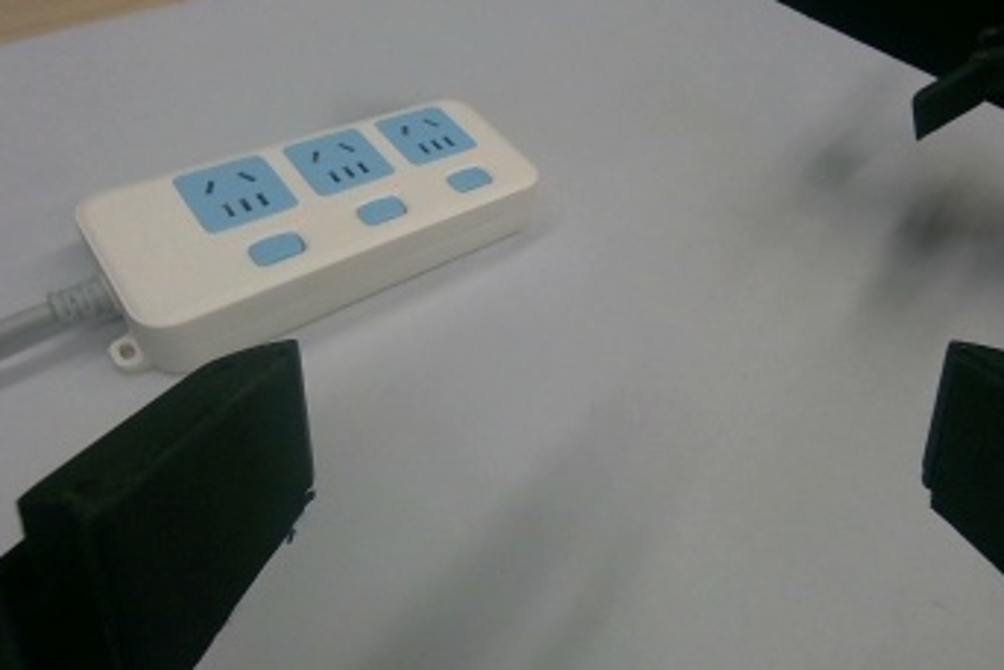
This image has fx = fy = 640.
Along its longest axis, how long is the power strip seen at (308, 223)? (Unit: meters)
0.164
